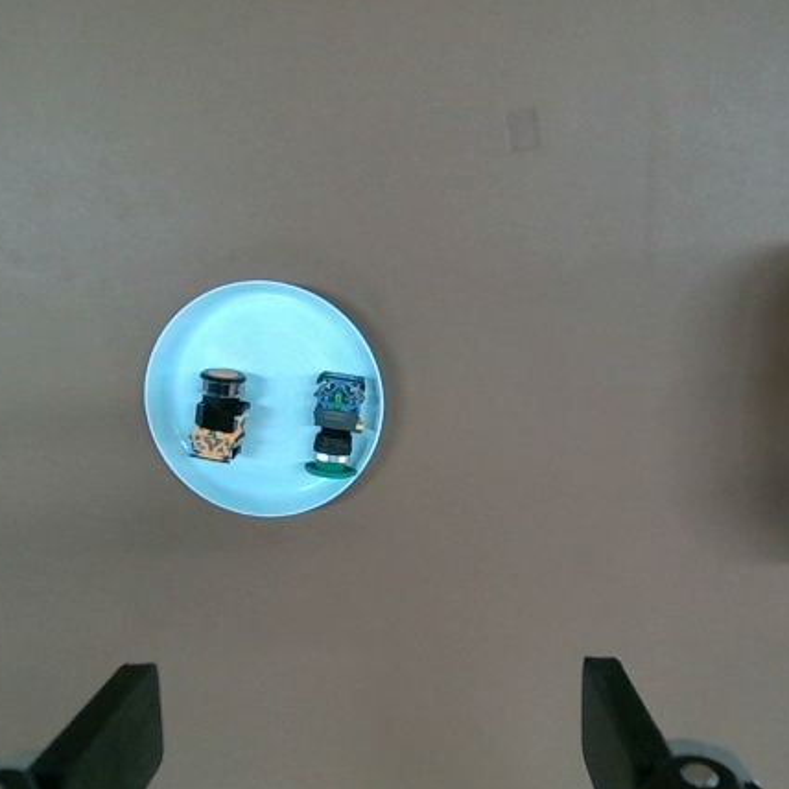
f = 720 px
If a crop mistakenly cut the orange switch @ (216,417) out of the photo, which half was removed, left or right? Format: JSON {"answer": "left"}
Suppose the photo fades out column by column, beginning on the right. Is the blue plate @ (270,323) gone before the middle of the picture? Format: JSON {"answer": "no"}
